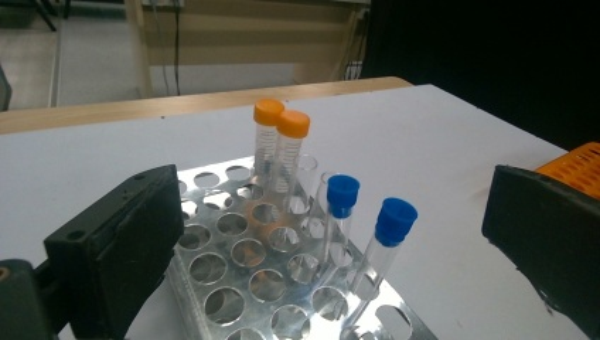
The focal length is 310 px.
Query: For a robot that picked up the orange-capped tube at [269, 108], which way would it carry it to reach the blue cap at [396, 217], left or right in the frame?
Result: right
Query: Compared with the orange-capped tube, is the blue cap at [396, 217] farther from the camera or closer to it?
Result: closer
Query: Relative to the photo, should the orange-capped tube be pushed down or up so it arrives at the blue cap at [396, 217]?
Result: down
Query: Suppose the fingers open to 30 mm. Is the blue cap at [396, 217] narrow enough to slip between them? Write 1 for yes and 0 for no.
Result: 1
